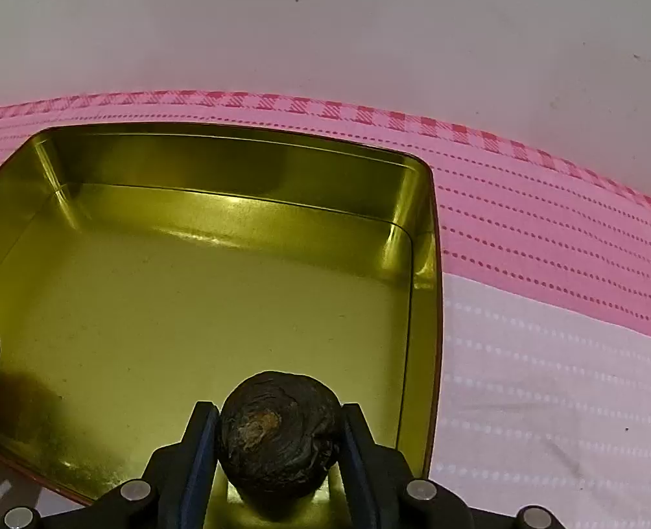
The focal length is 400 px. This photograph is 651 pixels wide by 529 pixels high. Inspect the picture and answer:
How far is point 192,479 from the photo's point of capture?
73mm

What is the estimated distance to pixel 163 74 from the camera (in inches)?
11.93

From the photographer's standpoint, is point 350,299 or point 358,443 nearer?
point 358,443

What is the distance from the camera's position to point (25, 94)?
316 millimetres

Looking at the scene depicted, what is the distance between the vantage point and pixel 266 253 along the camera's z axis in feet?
0.659

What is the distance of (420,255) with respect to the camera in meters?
0.177

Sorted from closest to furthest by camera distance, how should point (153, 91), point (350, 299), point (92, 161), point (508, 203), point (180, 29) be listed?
point (350, 299)
point (92, 161)
point (508, 203)
point (180, 29)
point (153, 91)

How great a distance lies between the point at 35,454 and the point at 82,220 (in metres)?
0.141

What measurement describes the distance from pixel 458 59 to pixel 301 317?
0.229 meters

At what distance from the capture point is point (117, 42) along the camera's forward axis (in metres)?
0.279

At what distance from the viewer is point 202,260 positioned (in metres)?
0.195

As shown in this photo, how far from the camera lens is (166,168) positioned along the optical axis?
21.5 cm

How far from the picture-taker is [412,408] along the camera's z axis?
135 mm

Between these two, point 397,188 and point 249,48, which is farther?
point 249,48

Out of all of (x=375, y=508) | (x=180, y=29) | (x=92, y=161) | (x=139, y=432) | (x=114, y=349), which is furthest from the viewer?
(x=180, y=29)

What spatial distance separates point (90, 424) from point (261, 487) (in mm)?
96

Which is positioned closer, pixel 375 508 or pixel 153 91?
pixel 375 508

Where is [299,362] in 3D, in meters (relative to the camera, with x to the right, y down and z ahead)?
(-0.010, 0.041, 0.164)

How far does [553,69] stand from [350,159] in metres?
0.203

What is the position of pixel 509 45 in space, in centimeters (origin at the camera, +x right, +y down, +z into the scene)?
(14.1, -16.6, 24.4)

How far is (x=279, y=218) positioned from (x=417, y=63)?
171 mm

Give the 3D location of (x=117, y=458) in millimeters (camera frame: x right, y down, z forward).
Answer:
(-81, 75, 127)

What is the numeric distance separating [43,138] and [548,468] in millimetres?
323
